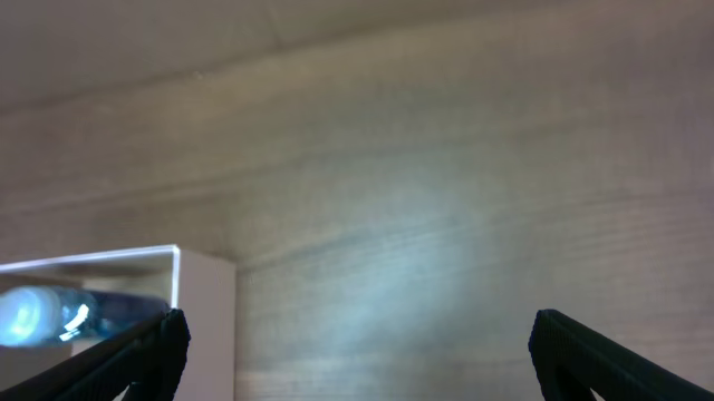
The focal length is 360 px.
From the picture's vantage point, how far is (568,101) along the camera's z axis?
15.37 inches

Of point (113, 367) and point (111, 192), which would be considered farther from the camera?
point (111, 192)

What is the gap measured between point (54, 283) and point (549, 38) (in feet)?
1.981

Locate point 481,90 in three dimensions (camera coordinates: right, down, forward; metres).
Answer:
(0.145, -0.123, 0.410)

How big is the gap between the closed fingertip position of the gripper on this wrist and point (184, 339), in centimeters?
4.5

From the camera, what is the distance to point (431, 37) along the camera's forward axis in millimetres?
443

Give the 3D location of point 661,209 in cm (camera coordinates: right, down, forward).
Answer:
(29.3, 1.1, 34.2)

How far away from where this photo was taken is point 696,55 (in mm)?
386

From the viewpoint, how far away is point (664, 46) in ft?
1.296

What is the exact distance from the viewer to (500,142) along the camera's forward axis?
1.271 feet

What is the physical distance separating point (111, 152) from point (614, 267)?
22.82 inches

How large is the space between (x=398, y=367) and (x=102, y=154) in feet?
1.446

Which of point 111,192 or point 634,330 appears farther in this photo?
point 111,192

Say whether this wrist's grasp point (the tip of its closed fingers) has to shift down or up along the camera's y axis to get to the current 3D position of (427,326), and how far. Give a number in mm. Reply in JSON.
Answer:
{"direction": "down", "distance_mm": 86}

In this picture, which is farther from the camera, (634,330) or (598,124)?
(598,124)

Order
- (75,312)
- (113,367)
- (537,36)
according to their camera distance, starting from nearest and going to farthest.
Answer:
(113,367) < (75,312) < (537,36)

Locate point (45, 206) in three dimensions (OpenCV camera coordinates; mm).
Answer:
(-385, 10, 447)

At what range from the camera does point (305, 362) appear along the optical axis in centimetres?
34.5

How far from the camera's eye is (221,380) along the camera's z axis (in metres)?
0.325

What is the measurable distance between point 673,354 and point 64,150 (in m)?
0.700

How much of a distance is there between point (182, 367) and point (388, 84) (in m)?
0.391

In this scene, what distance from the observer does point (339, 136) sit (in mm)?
418

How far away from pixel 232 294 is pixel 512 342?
273 millimetres

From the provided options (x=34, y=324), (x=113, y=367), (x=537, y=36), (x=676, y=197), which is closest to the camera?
(x=113, y=367)

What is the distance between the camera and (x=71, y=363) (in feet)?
0.213

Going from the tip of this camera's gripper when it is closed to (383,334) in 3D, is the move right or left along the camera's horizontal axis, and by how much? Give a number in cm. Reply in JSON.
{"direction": "right", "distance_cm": 2.8}

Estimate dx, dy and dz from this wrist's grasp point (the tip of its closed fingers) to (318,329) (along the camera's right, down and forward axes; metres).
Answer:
(-0.034, 0.093, 0.259)
